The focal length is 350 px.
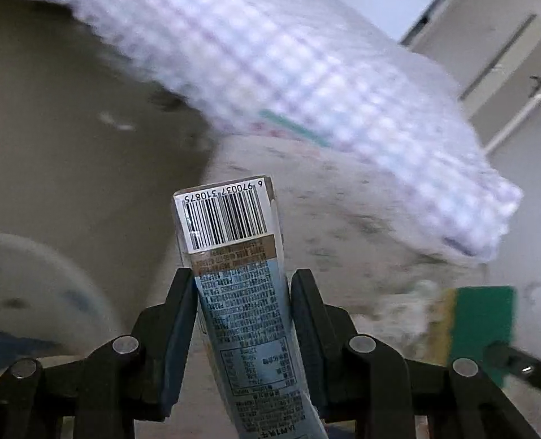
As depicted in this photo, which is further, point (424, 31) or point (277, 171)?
point (424, 31)

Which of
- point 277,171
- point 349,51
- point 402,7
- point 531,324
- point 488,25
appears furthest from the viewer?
point 488,25

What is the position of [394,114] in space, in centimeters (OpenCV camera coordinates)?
(17.8, -14.4, 45.5)

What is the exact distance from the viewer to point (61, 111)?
60.0 centimetres

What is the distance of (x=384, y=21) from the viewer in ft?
5.55

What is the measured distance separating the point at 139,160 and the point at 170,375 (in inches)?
25.58

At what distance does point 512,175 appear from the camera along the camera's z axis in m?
1.47

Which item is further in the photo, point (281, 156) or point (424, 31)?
point (424, 31)

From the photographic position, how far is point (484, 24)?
2027mm

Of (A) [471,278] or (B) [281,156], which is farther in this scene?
(A) [471,278]

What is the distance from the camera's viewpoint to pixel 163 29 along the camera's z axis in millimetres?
445

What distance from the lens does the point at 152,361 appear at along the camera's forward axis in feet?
0.24

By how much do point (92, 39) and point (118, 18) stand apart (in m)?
0.44

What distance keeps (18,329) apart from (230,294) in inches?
11.09

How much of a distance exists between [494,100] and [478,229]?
2.48 meters

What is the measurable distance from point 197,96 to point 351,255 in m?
0.32

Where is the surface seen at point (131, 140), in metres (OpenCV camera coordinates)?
(-0.290, -0.163, 0.673)

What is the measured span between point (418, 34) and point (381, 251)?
186.9 centimetres

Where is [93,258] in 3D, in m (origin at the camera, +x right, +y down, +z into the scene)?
(-0.271, 0.065, 0.487)

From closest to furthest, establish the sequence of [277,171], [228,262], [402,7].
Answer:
[228,262] → [277,171] → [402,7]

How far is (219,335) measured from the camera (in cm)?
10.7

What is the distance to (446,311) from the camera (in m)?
0.24

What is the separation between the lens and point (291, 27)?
451mm
